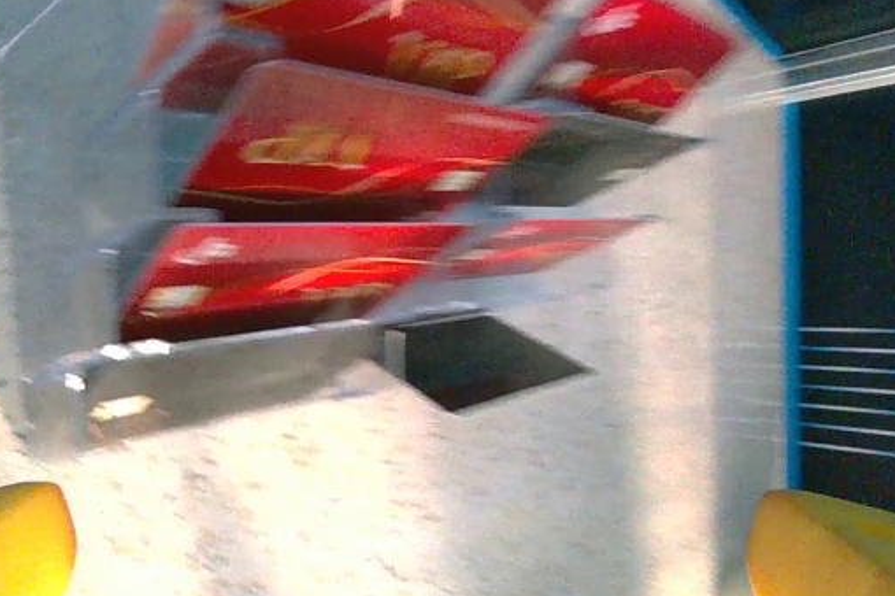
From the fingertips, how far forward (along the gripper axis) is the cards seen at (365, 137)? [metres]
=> ~0.073 metres
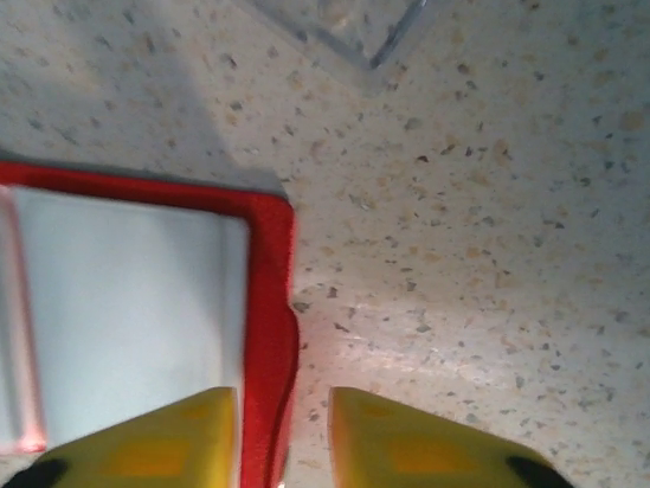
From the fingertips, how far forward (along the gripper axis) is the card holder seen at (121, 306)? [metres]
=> ~0.045 metres
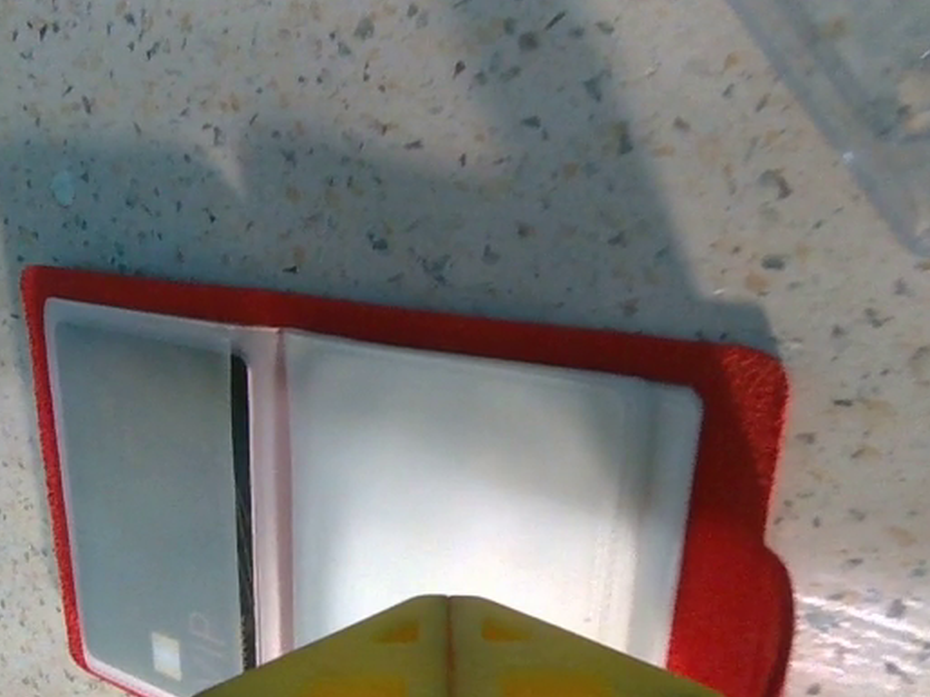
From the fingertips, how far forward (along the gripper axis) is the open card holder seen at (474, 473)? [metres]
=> ~0.030 metres
